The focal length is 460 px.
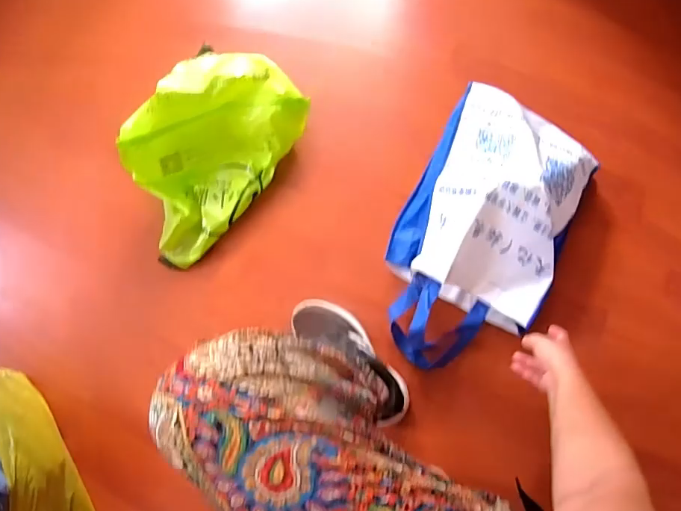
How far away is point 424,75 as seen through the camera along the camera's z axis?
0.841m

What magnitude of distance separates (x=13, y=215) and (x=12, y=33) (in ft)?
1.747

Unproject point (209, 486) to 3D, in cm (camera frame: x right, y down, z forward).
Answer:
(-9.8, 16.9, 29.9)

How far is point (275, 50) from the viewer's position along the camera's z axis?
0.914 meters

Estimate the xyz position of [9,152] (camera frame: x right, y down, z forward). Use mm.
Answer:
(-763, -264, 849)

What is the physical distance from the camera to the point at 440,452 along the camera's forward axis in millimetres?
649

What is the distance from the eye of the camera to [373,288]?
0.732 metres

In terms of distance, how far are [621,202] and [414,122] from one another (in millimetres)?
420

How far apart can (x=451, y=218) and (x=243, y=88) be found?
1.339ft

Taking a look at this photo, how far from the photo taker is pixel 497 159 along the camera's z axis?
0.675 meters

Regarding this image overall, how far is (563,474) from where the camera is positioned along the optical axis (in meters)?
0.340

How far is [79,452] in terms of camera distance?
2.418 feet

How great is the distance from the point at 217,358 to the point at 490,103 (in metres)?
0.601

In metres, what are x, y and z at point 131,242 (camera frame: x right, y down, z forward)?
(-0.384, -0.031, 0.786)

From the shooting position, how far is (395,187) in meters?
0.796

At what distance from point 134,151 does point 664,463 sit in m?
1.123

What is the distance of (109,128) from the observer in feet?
2.700
